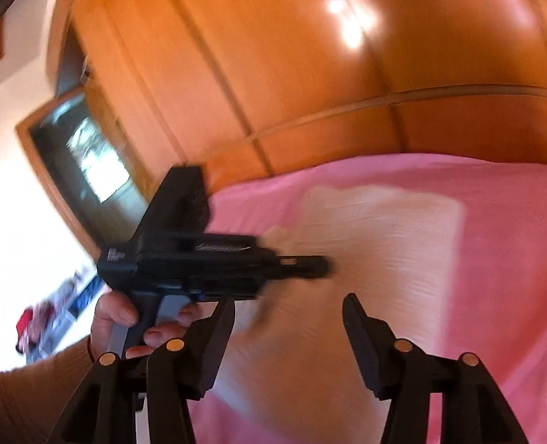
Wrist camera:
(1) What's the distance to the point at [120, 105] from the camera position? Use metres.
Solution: 0.855
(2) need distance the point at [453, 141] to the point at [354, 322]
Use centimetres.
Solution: 50.1
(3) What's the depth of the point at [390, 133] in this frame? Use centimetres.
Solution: 47.0
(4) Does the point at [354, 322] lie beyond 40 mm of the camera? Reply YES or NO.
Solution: YES.
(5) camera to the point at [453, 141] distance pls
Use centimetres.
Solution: 38.8
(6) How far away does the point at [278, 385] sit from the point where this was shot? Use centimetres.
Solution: 18.2
